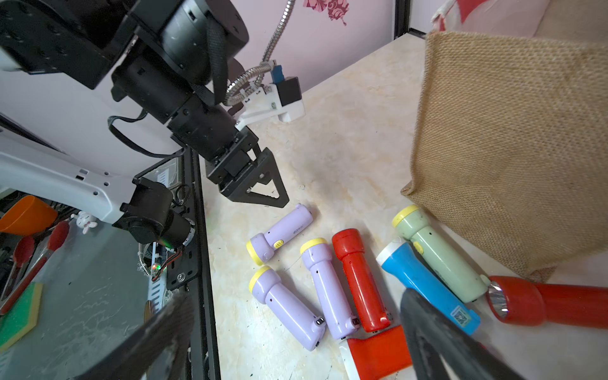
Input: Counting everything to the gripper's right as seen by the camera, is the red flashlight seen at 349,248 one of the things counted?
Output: yes
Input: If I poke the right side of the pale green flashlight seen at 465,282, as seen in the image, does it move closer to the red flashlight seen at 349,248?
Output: yes
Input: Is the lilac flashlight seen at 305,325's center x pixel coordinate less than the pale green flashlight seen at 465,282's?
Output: yes
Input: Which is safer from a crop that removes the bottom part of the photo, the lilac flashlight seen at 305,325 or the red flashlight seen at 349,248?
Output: the red flashlight
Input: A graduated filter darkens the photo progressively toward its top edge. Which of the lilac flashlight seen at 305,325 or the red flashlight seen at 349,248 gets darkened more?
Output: the red flashlight
